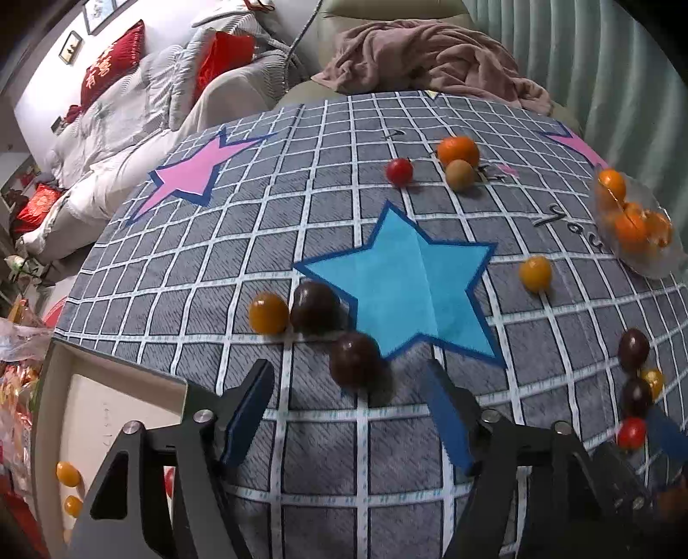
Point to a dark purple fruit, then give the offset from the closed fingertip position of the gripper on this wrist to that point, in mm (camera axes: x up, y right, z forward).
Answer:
(356, 360), offset (7, 4, -20)

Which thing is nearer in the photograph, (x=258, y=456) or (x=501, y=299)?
(x=258, y=456)

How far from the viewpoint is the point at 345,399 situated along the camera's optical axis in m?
0.121

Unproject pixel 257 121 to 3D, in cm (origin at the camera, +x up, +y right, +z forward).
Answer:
(28.9, -15.0, 35.7)

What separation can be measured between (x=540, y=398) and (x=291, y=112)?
1.542 ft

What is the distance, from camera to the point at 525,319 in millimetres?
130

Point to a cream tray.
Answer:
(124, 400)

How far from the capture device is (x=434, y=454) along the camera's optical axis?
0.331 ft

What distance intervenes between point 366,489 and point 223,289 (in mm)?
148

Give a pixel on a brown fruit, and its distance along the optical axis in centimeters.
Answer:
[459,174], 18.3 centimeters

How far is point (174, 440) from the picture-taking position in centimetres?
6.0

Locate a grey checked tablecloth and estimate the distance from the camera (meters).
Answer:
(327, 464), 0.104 meters

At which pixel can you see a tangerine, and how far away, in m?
(458, 149), 0.188 m

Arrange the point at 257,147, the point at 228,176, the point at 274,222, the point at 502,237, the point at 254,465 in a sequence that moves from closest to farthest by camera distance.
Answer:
1. the point at 254,465
2. the point at 502,237
3. the point at 274,222
4. the point at 228,176
5. the point at 257,147

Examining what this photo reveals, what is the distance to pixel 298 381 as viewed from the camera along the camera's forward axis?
128 mm

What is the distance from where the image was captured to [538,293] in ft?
0.451

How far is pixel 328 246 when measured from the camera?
0.578ft

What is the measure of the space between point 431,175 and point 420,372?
0.566ft

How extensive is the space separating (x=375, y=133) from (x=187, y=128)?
2.519 ft

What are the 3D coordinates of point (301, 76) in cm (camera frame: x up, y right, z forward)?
(111.0, -23.4, 100.0)

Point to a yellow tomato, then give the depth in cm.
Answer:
(268,312), 13.4 cm

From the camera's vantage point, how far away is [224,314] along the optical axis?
0.511ft

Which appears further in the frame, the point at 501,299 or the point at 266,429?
the point at 501,299
